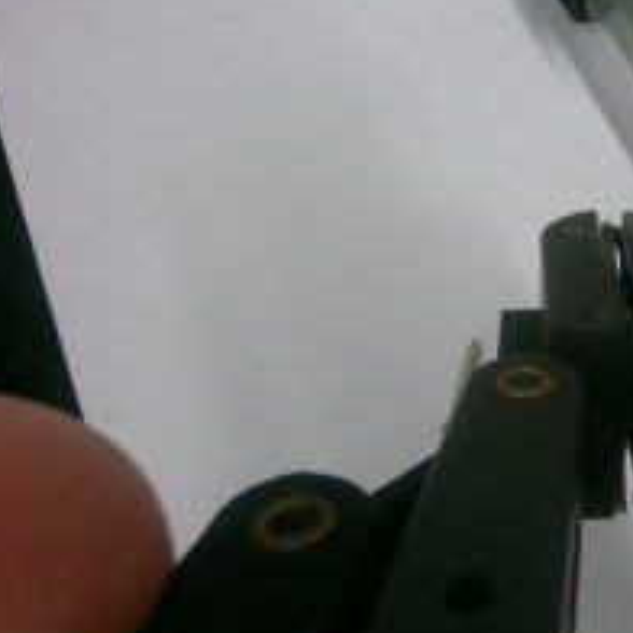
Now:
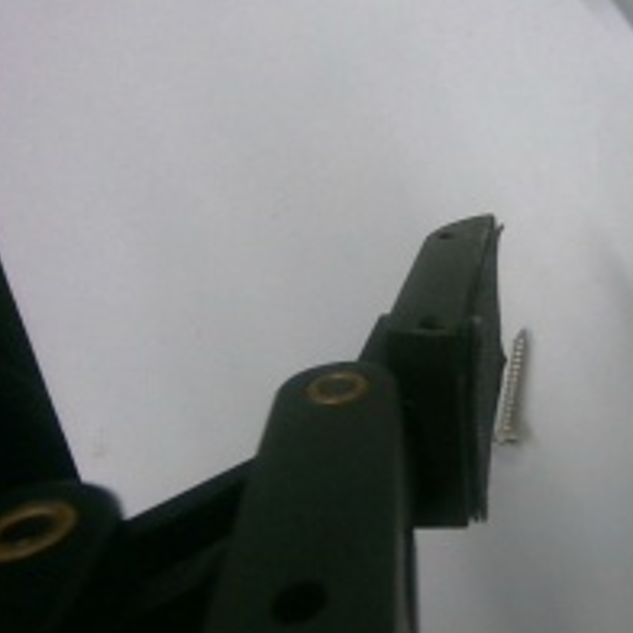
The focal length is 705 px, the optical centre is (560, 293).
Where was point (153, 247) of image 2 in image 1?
[169, 249]
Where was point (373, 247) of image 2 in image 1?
[357, 261]
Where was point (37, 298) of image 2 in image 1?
[65, 287]
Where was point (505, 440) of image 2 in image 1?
hidden
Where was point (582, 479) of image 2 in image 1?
hidden
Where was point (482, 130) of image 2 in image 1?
[456, 169]
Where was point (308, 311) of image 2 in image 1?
[298, 313]
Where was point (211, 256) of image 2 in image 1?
[218, 261]
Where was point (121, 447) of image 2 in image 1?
[130, 419]
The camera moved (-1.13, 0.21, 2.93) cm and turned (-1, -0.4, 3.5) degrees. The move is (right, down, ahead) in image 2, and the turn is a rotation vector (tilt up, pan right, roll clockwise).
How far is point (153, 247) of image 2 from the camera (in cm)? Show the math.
Match in image 1: (169, 249)
Lens distortion: small
Without the rotation = (169, 249) rotated by (1, 0.4, -3.5) degrees = (173, 261)
Shift in x = 173 − 153 = 20 px
Pixels from centre = 173 − 560 = -387 px
Depth = (focal length × move right − pixels from centre × move ahead) / shift = (705 × (-1.13) − (-387) × 2.93) / 20 = (-796.65 − (-1133.91)) / 20 = 337.26 / 20 = 16.9 cm
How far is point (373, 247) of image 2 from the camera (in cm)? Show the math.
Match in image 1: (357, 261)
Lens distortion: small
Without the rotation = (357, 261) rotated by (1, 0.4, -3.5) degrees = (360, 261)
Shift in y = 261 − 247 = 14 px
Pixels from centre = 261 − 293 = -32 px
Depth = (focal length × move down − pixels from centre × move ahead) / shift = (705 × 0.21 − (-32) × 2.93) / 14 = (148.05 − (-93.76)) / 14 = 241.81 / 14 = 17.3 cm
